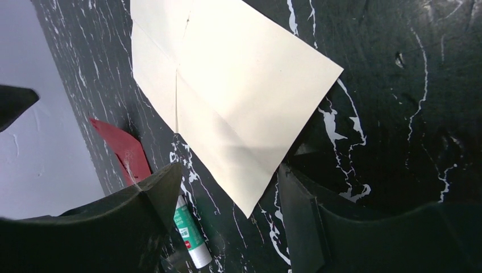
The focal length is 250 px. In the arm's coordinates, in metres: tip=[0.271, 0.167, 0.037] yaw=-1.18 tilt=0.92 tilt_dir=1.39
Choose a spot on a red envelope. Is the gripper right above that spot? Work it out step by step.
Red envelope: at (126, 147)
Going straight down, the gripper lands at: (259, 153)
Offset right in the image ≈ -0.271 m
Offset up in the image ≈ -0.092 m (measured parallel to the ground, though from here the point appears above the landing spot)
Image right, in the arm's axes = (cos(yaw), sin(yaw)) = (cos(-1.18), sin(-1.18)) = (0.381, -0.925)
Image up, in the arm's axes = (-sin(yaw), cos(yaw)) = (0.925, 0.381)
Move = offset right · image right + offset up · image up = -0.271 · (0.381, -0.925) + (-0.092) · (0.925, 0.381) = (-0.188, 0.216) m
New position = tip + move = (0.271, 0.167) + (-0.188, 0.216) = (0.083, 0.383) m
Length of the move = √((-0.188)² + 0.216²) = 0.286 m
Lined up (within 0.02 m)? 0.286 ≥ 0.02, so no
